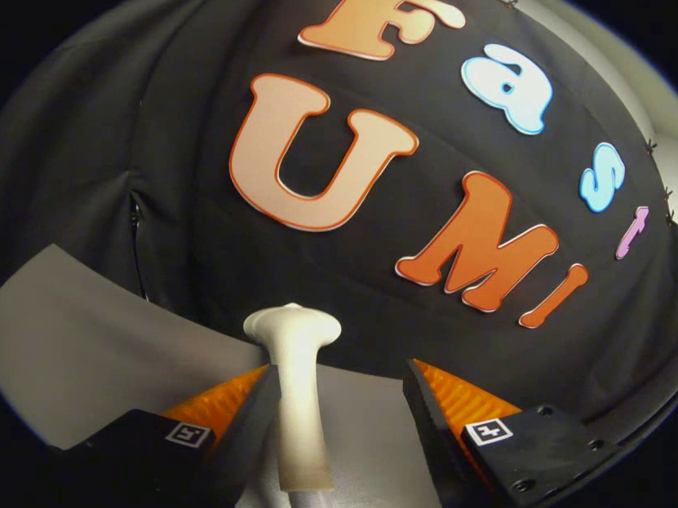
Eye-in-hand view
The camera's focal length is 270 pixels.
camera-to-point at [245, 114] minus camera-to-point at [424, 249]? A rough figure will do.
-5 inches
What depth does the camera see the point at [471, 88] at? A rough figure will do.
16 inches
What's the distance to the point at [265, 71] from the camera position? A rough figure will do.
16 inches
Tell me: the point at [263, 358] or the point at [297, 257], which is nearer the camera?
the point at [263, 358]
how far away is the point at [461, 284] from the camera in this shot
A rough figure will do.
25 inches
